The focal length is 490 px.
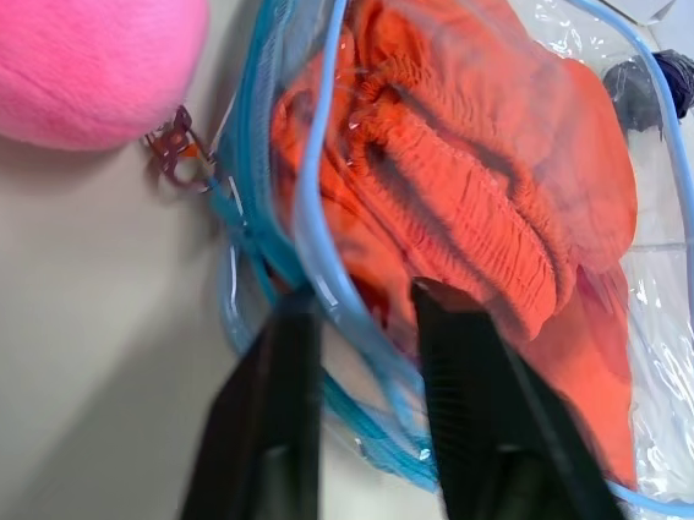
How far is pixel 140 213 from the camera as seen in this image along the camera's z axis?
5.53 inches

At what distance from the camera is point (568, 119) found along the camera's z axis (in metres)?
0.19

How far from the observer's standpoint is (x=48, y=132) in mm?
102

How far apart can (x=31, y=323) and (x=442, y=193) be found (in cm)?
11.2

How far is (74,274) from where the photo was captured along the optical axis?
0.12 metres

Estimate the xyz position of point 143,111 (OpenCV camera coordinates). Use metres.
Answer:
(-0.047, -0.035, 0.110)

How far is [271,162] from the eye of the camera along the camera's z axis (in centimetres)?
11.3

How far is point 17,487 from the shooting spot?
0.328 ft

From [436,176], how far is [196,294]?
0.08m

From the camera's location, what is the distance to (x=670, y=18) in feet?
1.99

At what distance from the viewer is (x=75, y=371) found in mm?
115

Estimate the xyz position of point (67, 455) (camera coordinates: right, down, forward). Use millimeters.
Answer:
(-64, 45, 108)

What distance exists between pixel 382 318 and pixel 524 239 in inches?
2.92

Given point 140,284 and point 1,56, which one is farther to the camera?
point 140,284

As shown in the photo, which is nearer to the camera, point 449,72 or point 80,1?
point 80,1

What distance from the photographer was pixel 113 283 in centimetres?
12.8

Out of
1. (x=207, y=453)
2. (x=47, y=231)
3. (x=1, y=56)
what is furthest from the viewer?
(x=47, y=231)

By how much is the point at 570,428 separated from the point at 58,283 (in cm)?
11.8

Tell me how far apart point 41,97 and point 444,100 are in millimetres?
112

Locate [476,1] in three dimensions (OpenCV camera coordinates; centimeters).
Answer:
(4.9, -9.8, 18.2)

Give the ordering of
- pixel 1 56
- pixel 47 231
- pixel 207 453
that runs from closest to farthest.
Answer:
1. pixel 207 453
2. pixel 1 56
3. pixel 47 231

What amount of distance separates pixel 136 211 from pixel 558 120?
15.7 cm

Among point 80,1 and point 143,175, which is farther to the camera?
point 143,175
